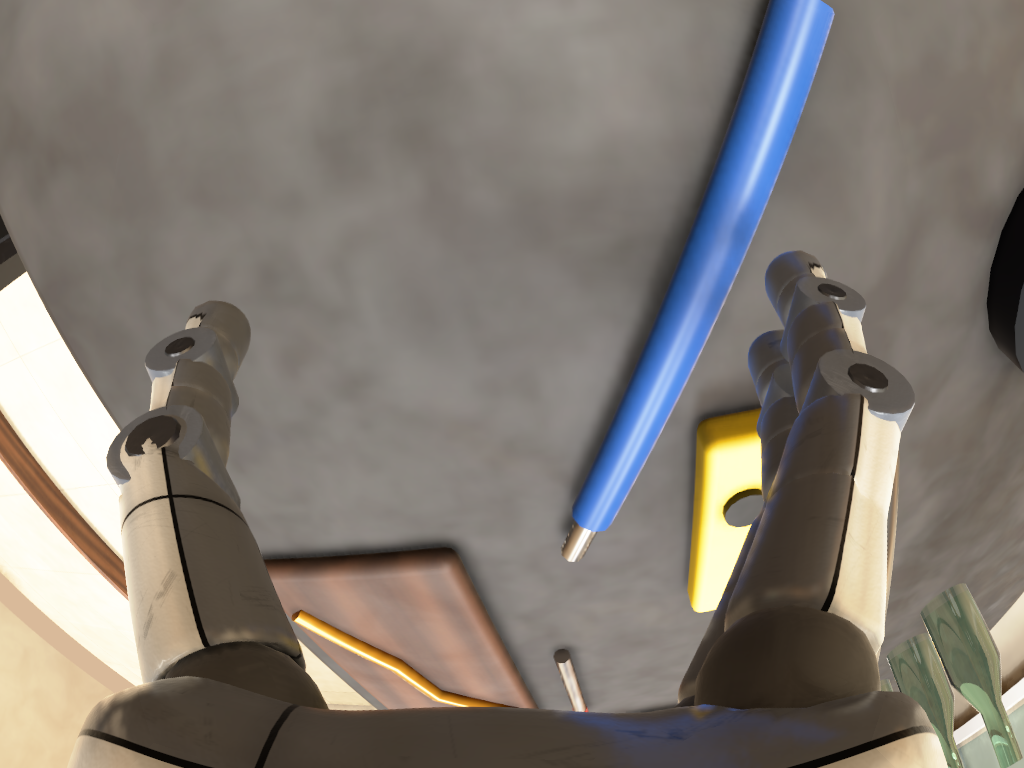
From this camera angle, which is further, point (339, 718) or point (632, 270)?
point (632, 270)

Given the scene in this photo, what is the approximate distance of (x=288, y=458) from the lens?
0.23m

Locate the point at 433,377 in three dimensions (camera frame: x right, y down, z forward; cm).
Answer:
(-3.0, -0.3, 20.4)

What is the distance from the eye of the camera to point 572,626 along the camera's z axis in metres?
0.32

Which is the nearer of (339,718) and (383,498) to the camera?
(339,718)

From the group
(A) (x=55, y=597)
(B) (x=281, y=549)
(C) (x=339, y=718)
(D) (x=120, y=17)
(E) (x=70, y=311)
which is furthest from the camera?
(A) (x=55, y=597)

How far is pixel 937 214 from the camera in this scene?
0.515 ft

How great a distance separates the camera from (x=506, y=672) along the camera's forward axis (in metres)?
0.34

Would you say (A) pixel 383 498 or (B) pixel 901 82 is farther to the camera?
(A) pixel 383 498

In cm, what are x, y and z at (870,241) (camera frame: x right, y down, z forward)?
(13.8, -5.5, 16.7)

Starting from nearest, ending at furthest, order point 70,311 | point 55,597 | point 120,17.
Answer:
1. point 120,17
2. point 70,311
3. point 55,597

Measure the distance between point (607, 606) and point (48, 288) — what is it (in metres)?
0.35

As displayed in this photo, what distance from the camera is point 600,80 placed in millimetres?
140

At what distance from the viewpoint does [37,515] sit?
69.56 inches

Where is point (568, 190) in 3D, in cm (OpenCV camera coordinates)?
(1.8, -6.2, 16.1)

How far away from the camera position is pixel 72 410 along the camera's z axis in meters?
1.38

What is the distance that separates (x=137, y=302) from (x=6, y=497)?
111.61 inches

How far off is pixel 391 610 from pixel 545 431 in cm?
15.1

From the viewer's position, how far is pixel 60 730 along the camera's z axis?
8.710 feet

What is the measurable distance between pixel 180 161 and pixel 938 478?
413mm

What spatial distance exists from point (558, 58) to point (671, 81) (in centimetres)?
3.5

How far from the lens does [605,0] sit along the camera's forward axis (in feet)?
0.41

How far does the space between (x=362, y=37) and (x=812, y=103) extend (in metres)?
0.14
